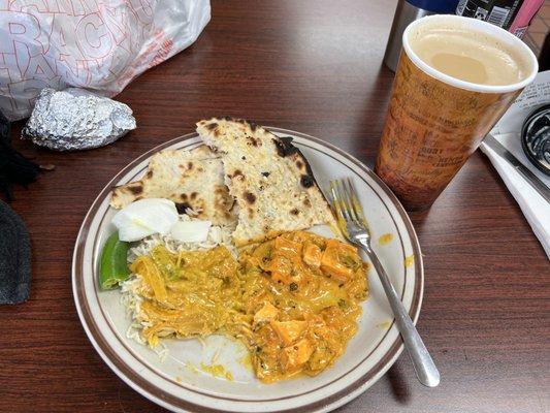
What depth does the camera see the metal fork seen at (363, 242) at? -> 0.470 meters
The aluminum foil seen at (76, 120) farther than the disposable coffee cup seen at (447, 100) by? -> 0.089 meters
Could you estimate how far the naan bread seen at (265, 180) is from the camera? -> 0.501 meters
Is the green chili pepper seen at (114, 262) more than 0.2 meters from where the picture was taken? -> yes
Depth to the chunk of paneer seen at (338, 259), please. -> 0.462 meters
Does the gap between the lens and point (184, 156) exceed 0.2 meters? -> yes
